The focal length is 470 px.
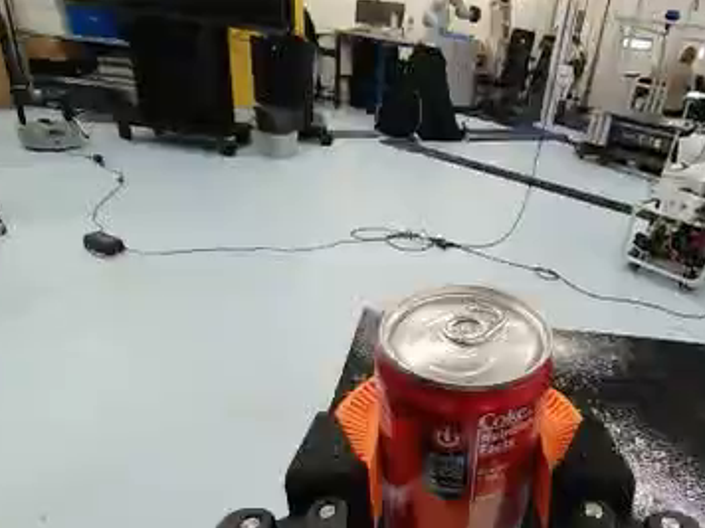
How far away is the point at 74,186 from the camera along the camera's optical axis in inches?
130.79

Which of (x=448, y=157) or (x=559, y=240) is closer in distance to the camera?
(x=559, y=240)

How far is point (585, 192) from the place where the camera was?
13.465ft

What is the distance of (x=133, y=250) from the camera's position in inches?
98.85

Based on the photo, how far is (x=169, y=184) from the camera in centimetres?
345.9

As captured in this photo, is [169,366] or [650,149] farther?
[650,149]

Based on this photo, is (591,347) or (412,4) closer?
(591,347)

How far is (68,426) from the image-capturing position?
1437 mm

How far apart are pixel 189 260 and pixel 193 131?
2085 millimetres

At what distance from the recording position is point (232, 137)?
4232 mm

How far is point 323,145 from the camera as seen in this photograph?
485.8 centimetres

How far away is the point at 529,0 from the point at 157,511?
28.018 ft

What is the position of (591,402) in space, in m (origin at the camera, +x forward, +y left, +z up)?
(0.351, -0.196, -0.115)

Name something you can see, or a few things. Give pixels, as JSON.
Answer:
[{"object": "red drink can", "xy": [462, 461]}]

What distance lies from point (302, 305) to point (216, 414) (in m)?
0.682

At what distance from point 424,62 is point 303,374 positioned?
14.827ft

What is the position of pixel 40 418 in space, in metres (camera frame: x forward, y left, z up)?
(1.469, 0.827, -0.430)

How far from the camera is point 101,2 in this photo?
3.820 m
